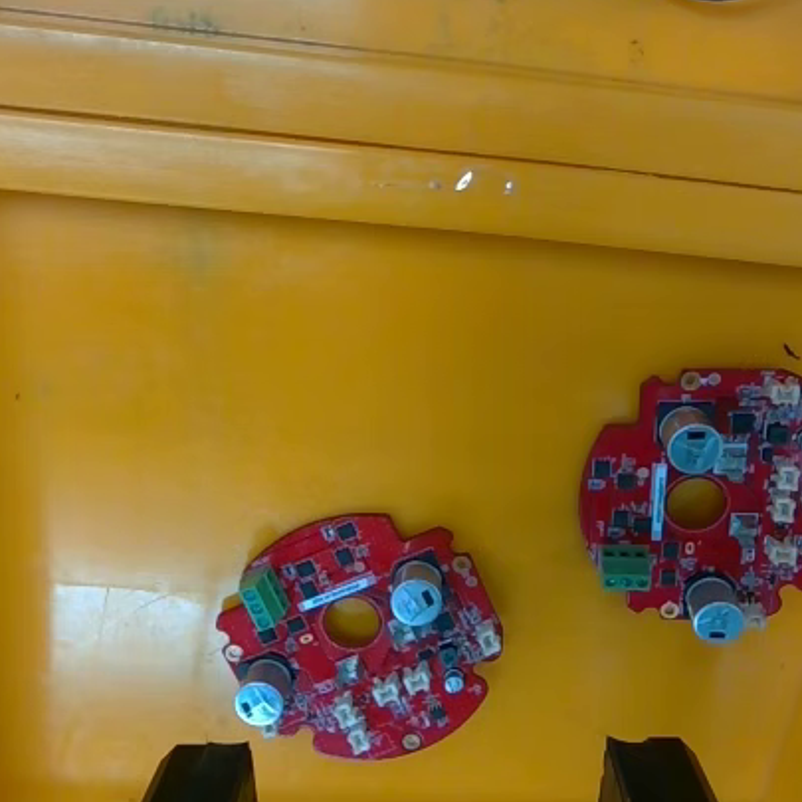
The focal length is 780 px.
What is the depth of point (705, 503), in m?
0.253
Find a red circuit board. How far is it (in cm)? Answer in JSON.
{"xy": [333, 692], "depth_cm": 26.4}
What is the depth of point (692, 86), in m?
0.212
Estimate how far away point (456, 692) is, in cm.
26.2
